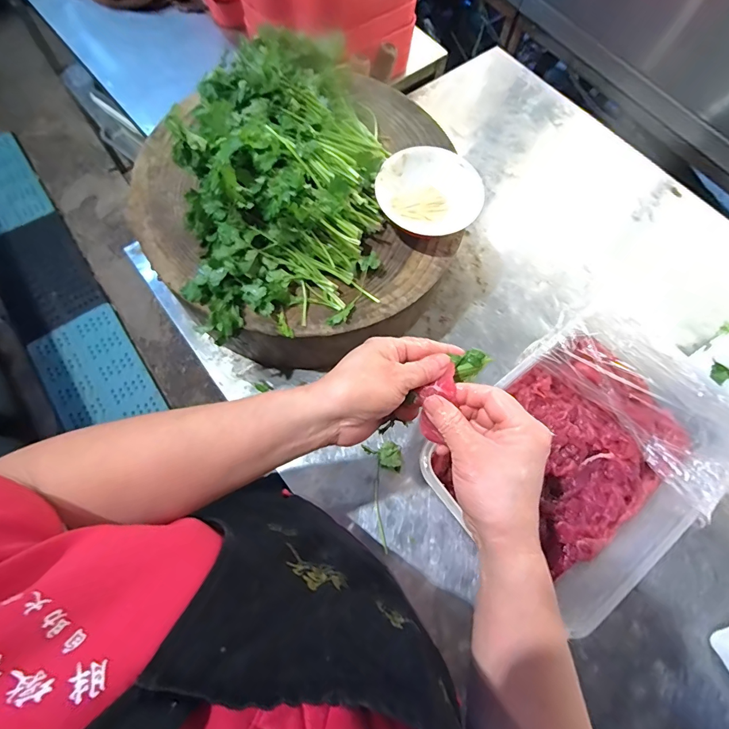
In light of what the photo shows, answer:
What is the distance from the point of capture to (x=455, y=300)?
581 mm

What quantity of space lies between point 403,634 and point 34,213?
6.646 ft

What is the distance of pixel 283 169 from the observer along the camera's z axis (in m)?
0.41

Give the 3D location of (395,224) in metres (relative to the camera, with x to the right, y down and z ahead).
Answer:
(0.037, -0.171, 0.485)

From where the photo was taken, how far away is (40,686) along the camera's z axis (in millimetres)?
136

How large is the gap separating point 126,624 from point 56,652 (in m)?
0.02

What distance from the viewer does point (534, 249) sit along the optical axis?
61.8 centimetres

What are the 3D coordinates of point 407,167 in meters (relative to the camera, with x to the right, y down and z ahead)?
(0.052, -0.237, 0.478)

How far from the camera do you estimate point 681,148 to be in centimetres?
101.3

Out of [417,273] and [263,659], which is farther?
[417,273]

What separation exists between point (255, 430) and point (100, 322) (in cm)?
139.5

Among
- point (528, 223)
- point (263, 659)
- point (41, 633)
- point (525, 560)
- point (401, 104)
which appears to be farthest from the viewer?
point (528, 223)

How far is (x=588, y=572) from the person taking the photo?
398mm

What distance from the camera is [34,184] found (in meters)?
1.57

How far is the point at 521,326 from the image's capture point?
56.4 cm

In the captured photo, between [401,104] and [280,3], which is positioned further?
[280,3]

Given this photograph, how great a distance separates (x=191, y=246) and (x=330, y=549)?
14.11 inches

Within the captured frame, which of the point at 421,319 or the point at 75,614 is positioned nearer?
the point at 75,614

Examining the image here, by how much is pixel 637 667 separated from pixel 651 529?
16.3 centimetres

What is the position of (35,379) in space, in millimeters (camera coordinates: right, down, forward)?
(-1088, 50, 1291)

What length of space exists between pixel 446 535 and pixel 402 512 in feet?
0.19

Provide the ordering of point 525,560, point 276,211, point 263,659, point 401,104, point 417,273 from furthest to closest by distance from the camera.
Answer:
1. point 401,104
2. point 417,273
3. point 276,211
4. point 525,560
5. point 263,659

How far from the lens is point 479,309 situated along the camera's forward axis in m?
0.58
